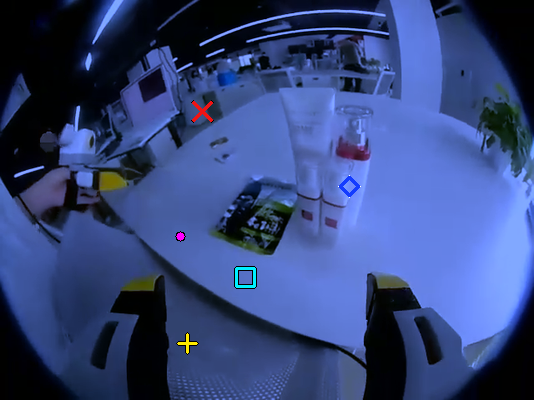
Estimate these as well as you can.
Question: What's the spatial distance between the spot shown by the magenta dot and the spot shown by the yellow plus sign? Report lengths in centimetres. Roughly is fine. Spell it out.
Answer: nineteen centimetres

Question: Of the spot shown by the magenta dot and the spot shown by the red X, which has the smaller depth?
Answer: the spot shown by the magenta dot

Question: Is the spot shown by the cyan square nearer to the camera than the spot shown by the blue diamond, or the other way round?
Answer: the spot shown by the blue diamond

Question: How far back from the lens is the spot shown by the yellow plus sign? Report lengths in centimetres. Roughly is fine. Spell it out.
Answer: seventeen centimetres

